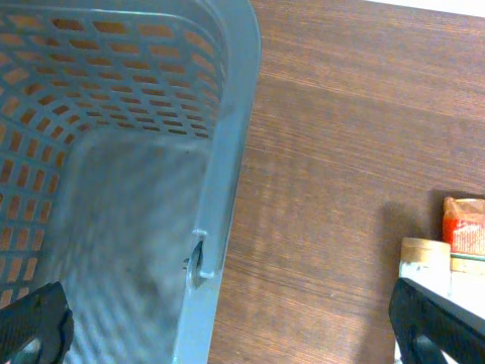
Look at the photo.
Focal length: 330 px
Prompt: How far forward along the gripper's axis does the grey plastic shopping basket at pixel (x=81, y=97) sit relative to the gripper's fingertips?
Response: 29.1 centimetres

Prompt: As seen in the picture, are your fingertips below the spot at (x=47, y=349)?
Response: no

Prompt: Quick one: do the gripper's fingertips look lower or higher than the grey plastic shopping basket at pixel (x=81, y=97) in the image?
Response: lower

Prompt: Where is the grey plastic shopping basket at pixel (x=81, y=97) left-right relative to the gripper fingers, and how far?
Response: 16.5 centimetres to the left

